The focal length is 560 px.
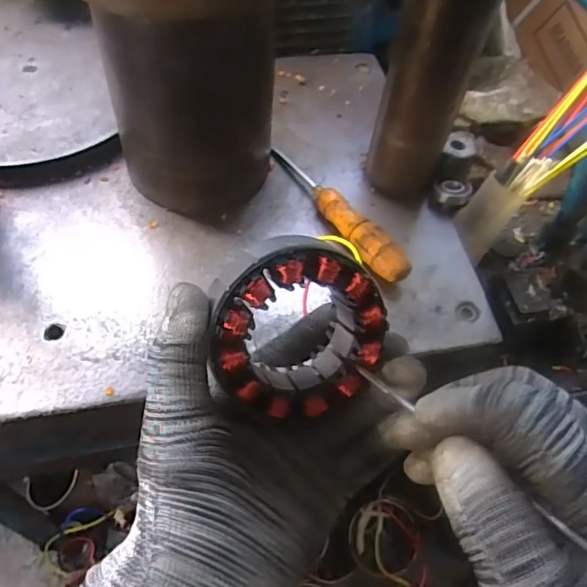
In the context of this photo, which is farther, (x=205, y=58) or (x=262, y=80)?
(x=262, y=80)

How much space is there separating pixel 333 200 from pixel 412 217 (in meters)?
0.085

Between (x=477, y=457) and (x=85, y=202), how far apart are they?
40.0cm

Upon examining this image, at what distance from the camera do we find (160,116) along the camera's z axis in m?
0.404

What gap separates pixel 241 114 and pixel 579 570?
35.8cm

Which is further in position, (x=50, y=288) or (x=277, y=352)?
(x=50, y=288)

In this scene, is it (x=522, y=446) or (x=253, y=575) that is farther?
(x=253, y=575)

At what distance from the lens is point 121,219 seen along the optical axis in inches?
18.80

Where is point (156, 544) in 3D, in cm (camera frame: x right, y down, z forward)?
(-5.5, 10.0, 22.2)

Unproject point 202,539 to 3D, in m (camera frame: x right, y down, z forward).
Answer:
(-0.036, 0.098, 0.222)

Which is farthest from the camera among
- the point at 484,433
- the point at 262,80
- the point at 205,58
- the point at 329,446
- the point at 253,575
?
the point at 262,80

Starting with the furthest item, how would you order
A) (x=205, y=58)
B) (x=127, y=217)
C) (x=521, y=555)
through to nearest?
(x=127, y=217) → (x=205, y=58) → (x=521, y=555)

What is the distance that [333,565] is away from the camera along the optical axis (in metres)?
0.718

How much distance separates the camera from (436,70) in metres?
0.414

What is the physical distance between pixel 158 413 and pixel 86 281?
0.783ft

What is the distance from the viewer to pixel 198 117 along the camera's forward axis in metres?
0.396

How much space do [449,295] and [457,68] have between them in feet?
0.575

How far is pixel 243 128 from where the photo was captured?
17.17 inches

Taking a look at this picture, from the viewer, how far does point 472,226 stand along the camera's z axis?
1.852 feet

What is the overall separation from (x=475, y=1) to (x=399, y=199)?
0.188 meters

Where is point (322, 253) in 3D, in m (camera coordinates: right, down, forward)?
(0.013, -0.018, 0.251)

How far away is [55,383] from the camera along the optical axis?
1.299 feet

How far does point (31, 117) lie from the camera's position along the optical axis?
0.509 m
